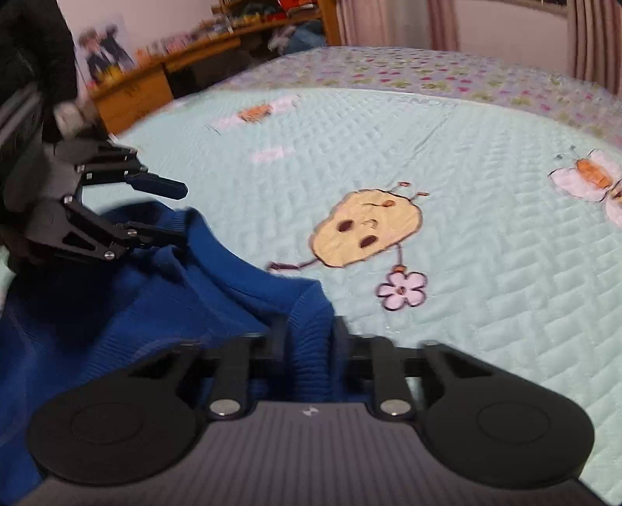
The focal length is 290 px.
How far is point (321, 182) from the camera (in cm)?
27.6
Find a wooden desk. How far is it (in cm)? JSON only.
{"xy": [156, 74], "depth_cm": 116.7}
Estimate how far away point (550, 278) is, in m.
0.15
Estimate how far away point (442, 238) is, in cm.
19.6
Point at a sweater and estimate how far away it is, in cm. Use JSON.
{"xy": [311, 350], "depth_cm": 11.3}
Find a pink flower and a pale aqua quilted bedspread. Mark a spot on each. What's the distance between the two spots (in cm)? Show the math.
Pink flower: pixel (401, 290), depth ≈ 17.2 cm
Pale aqua quilted bedspread: pixel (486, 253), depth ≈ 17.7 cm
Offset across the image ≈ 7.0 cm
Depth offset = 17.7 - 17.2 = 0.5 cm
Total distance = √(offset across the image² + depth offset²) = √(7.0² + 0.5²) = 7.0 cm
